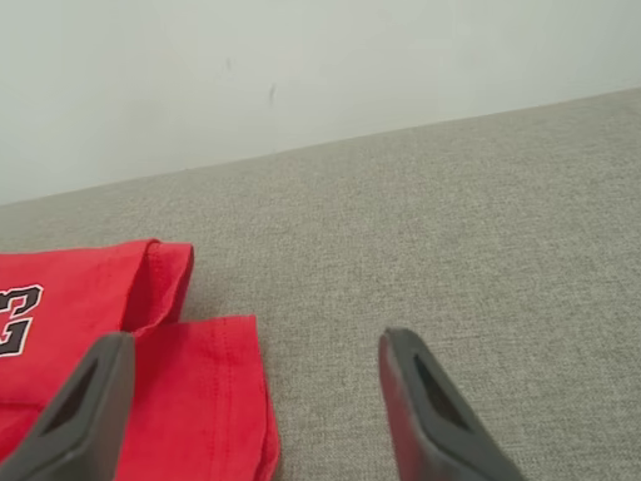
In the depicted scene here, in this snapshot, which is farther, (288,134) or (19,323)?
(288,134)

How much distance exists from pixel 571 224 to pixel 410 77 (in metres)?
0.314

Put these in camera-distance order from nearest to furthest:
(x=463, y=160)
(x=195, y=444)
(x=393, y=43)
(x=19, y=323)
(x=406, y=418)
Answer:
(x=406, y=418) → (x=195, y=444) → (x=19, y=323) → (x=463, y=160) → (x=393, y=43)

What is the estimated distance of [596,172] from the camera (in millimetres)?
301

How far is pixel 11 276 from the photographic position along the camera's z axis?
0.771 feet

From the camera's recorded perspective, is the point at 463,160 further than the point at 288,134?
No

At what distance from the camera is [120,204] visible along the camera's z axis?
386 millimetres

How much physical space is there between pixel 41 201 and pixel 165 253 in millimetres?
248

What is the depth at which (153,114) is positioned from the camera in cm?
57.3

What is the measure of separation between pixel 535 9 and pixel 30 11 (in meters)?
0.425

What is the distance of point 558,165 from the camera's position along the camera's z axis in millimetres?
316

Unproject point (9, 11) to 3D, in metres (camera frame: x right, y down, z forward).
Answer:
(-0.273, -0.200, 0.531)

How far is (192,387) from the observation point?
0.671 feet

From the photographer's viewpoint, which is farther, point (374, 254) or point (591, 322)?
point (374, 254)

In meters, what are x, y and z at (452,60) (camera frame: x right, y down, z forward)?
(0.110, -0.151, 0.540)

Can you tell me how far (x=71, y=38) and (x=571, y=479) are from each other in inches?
20.90

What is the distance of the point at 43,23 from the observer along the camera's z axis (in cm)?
53.5

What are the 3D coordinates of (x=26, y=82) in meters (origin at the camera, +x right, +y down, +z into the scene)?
(-0.273, -0.147, 0.561)

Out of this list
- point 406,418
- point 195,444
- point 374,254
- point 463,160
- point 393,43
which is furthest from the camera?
point 393,43

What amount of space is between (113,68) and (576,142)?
400 mm

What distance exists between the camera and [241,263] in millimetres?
285

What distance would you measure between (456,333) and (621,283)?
0.064 metres

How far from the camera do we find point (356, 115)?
22.28 inches
